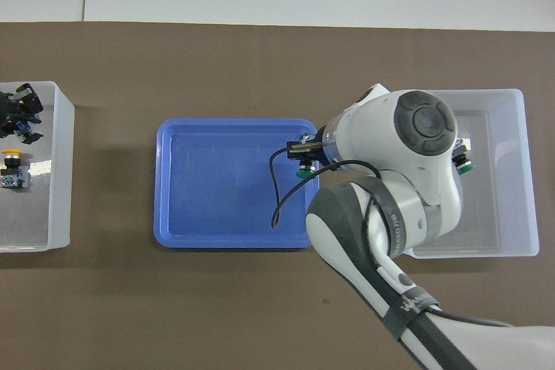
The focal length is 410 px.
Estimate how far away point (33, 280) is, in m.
0.843
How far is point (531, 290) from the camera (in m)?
0.856
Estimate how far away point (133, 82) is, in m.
0.906
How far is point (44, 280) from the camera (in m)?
0.841
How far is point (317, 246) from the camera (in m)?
0.469
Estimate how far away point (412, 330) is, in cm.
38.0
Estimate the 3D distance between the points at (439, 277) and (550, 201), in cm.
29.2
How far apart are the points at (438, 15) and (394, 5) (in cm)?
10.4
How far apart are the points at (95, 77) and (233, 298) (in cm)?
56.2
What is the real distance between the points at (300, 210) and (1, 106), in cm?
56.5
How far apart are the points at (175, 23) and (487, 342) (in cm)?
85.1
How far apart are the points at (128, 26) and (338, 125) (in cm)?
61.8
